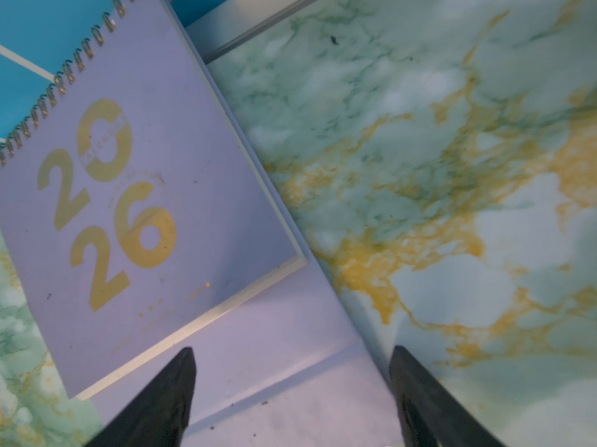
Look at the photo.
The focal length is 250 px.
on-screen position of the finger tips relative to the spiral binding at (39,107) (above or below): below
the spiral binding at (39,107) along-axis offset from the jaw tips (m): 0.090
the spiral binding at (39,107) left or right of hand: left
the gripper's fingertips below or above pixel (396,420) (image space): above
